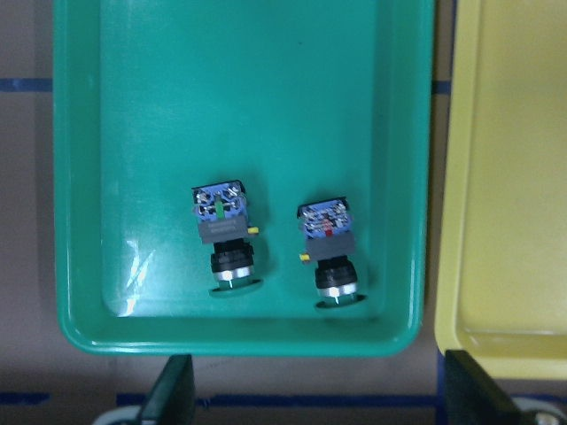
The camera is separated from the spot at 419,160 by 27.3 cm.
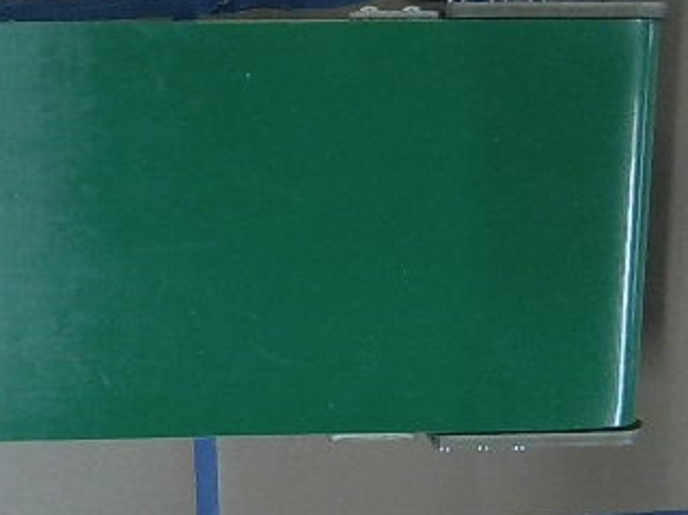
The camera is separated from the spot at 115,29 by 34.2 cm.
